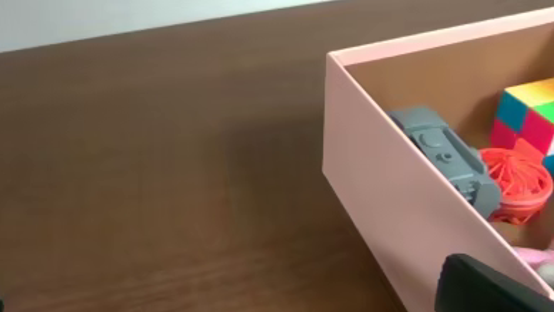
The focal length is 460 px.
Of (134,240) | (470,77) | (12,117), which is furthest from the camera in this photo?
(12,117)

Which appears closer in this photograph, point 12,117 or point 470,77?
point 470,77

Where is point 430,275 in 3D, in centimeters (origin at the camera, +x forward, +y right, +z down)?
(24.0, 7.4, 5.8)

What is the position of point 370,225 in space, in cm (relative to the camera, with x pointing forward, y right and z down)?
(29.6, 5.6, 4.2)

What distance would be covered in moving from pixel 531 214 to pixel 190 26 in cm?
44.7

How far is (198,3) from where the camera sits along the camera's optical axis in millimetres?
581

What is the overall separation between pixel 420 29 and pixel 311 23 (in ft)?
0.42

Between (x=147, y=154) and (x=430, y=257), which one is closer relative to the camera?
(x=430, y=257)

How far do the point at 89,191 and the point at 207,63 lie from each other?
21.6 centimetres

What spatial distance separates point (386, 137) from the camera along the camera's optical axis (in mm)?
250

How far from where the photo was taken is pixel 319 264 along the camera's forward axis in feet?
1.00

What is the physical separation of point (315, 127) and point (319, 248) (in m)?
0.13

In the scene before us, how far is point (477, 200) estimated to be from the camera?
281mm

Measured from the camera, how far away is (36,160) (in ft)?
1.31

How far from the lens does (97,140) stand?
0.42m

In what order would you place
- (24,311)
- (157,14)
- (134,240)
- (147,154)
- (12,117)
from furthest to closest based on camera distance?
(157,14)
(12,117)
(147,154)
(134,240)
(24,311)

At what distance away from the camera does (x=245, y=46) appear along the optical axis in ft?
1.78

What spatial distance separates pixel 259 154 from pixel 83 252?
15.7cm

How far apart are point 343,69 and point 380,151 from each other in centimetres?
5.6

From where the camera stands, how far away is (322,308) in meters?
0.28

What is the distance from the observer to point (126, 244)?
0.32 m

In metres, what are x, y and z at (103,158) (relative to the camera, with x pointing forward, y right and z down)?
(0.396, -0.154, 0.003)
